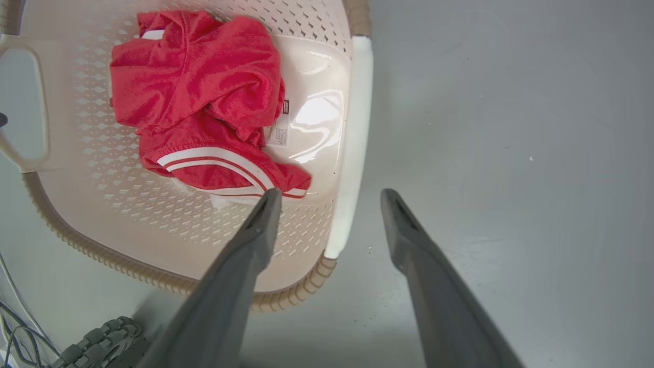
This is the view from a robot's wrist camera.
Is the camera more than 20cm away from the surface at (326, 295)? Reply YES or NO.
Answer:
YES
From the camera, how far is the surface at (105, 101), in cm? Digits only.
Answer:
29
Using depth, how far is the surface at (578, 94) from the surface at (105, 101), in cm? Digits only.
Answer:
51
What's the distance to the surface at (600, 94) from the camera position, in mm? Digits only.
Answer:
242
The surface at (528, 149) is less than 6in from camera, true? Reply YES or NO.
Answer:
NO
